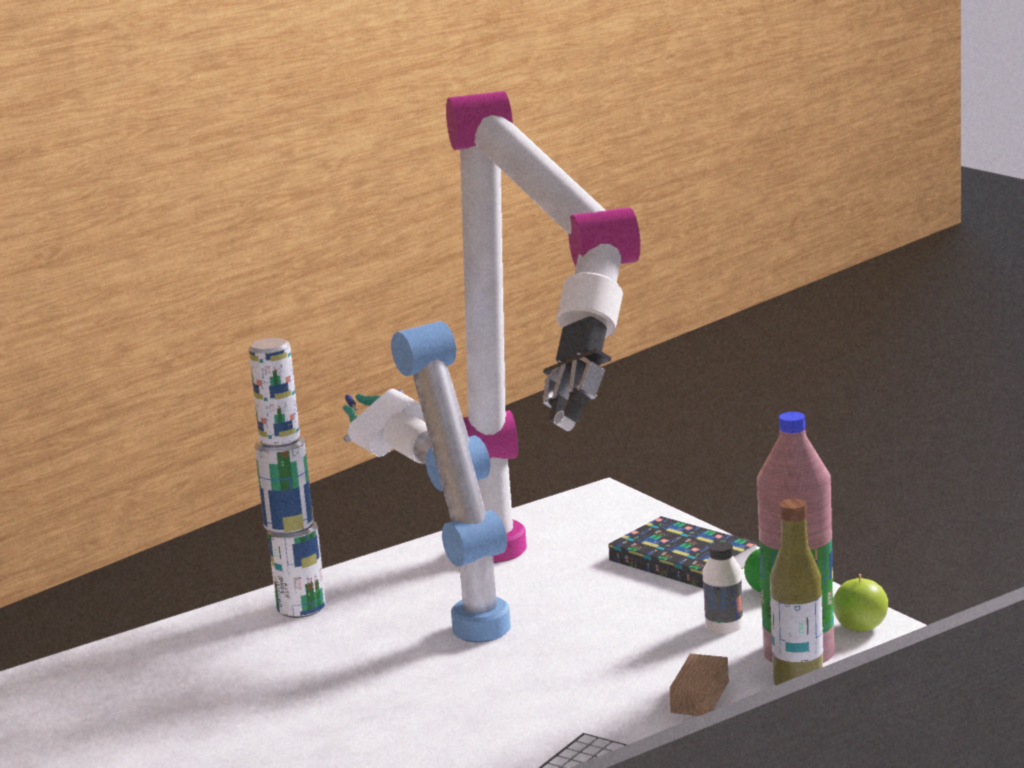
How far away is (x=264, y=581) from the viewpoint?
5.129 metres

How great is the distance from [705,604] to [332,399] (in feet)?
10.330

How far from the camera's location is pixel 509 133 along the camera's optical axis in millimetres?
2604

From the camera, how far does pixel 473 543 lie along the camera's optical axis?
265.3 cm

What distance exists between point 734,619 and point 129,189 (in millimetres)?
2855

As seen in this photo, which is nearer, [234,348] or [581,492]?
[581,492]

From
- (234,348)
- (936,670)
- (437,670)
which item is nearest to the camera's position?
(936,670)

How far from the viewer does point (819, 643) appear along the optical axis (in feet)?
8.204

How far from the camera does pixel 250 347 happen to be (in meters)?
2.697

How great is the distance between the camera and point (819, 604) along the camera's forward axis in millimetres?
2487

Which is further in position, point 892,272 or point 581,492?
point 892,272

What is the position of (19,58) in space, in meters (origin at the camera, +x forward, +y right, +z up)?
(4.850, -1.135, 0.750)

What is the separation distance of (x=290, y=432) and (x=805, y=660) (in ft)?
2.377

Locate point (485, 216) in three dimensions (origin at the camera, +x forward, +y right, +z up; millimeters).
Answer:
(2700, -34, 215)

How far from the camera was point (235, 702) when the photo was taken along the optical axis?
2.586 m

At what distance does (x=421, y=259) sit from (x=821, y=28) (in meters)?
1.869

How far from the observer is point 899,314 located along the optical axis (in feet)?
22.210

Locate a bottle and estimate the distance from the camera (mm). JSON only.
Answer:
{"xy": [722, 590], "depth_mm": 2650}
